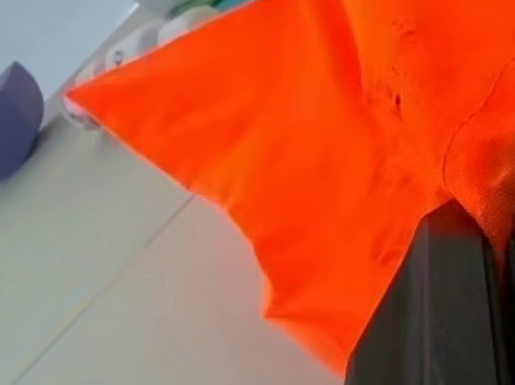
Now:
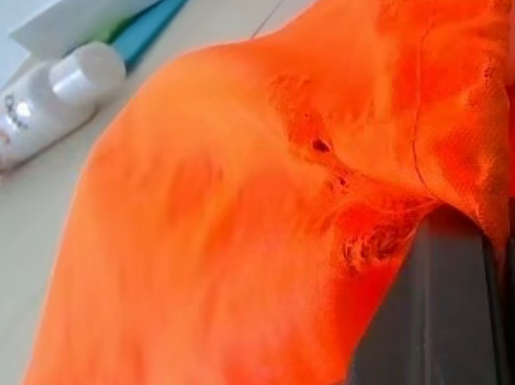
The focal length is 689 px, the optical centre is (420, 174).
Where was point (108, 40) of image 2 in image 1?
[214, 2]
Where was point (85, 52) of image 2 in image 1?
[192, 15]
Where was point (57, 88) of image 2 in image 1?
hidden
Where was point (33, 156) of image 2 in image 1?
hidden
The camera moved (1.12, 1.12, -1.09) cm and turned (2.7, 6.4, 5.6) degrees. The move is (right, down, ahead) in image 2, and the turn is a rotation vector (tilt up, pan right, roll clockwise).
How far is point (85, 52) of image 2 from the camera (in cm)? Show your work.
In image 1: (192, 15)
Lens distortion: small
With the camera's turn undone = (192, 15) rotated by (-2.7, -6.4, -5.6) degrees = (92, 70)
Parallax in y = 70 - 52 = 18 px
Pixels from centre = 70 - 174 = -104 px
Depth = (focal length * move down - pixels from centre * move ahead) / parallax = (689 * 1.12 - (-104) * (-1.09)) / 18 = (771.68 - 113.36) / 18 = 658.32 / 18 = 36.6 cm
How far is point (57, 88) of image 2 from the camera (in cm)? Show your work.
In image 1: hidden, so can't triangulate
Depth ≈ 37.8 cm
